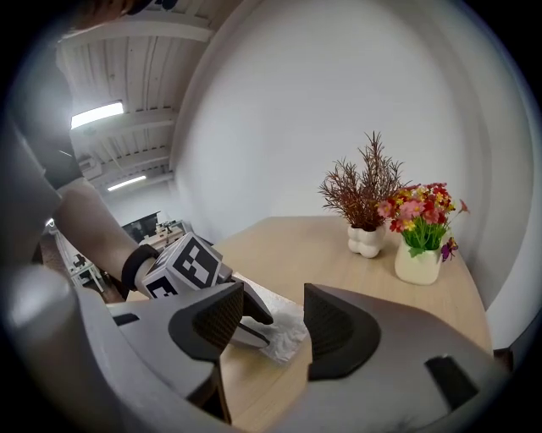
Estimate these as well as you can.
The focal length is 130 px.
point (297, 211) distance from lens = 843mm.
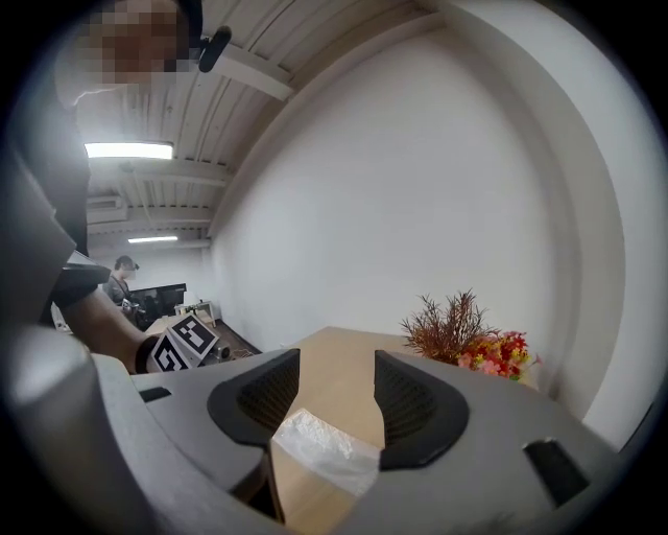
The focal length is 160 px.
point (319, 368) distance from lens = 552mm.
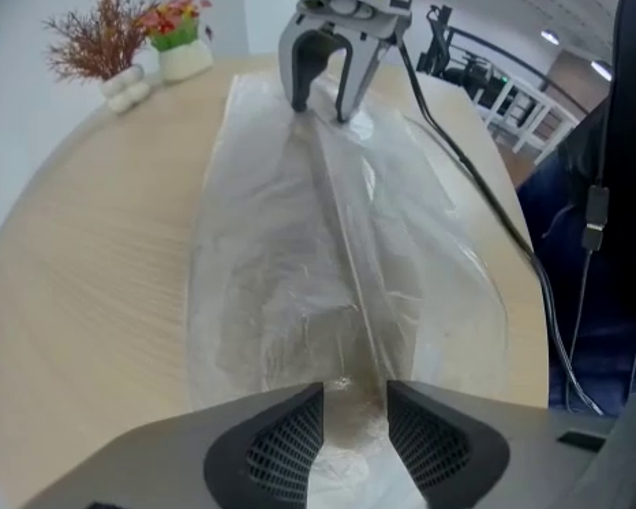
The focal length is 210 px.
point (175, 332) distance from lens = 107mm.
